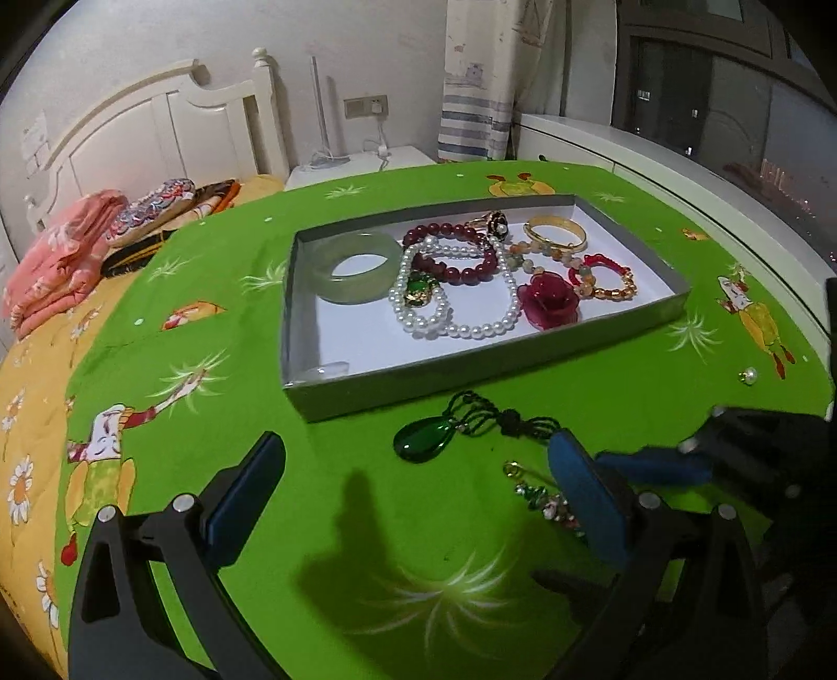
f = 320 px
In a horizontally mirrored copy of this shot, the red fabric flower at pixel (547,298) sits on which side of the green pendant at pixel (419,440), left or right? -> Left.
If I'm looking into the lens and want the red fabric flower at pixel (547,298) moved next to the green pendant, do I move it to my left or right? -> Right.
Sorting the green pendant and the red fabric flower at pixel (547,298) by pixel row counted from the top, largest first, which ends up first in the list: the green pendant or the red fabric flower at pixel (547,298)? -> The green pendant.
